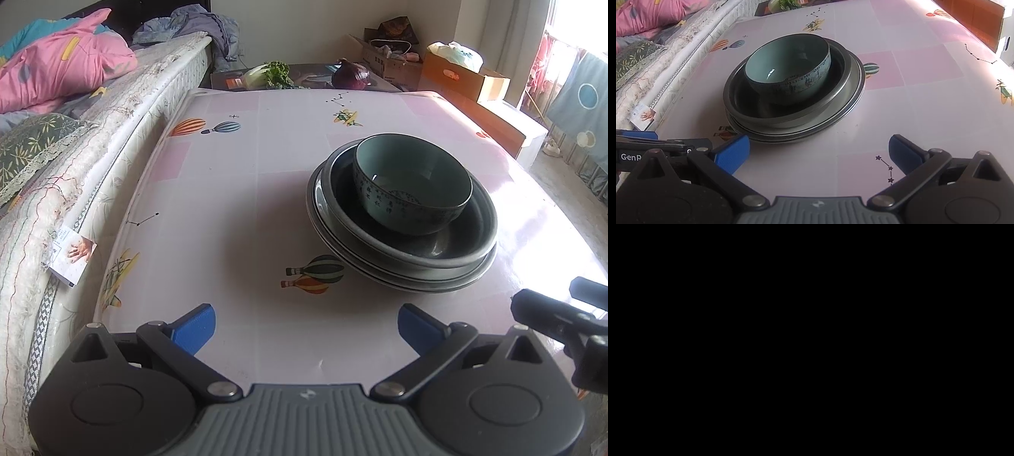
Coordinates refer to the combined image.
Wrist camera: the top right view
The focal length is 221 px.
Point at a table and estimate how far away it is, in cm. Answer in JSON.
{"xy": [918, 82], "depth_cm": 29.5}
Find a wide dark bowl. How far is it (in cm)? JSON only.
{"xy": [756, 109], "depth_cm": 28.0}
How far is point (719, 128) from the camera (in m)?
0.305
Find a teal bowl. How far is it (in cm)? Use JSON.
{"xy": [790, 67], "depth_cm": 31.5}
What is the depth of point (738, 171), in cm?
24.0
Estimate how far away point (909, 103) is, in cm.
26.9
